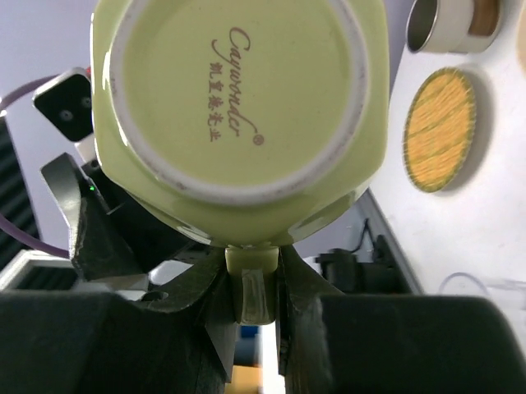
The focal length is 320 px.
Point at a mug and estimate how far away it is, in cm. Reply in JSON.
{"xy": [240, 110], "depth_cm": 7.8}
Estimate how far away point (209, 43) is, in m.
0.08
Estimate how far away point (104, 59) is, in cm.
8.2
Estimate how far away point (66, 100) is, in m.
0.23
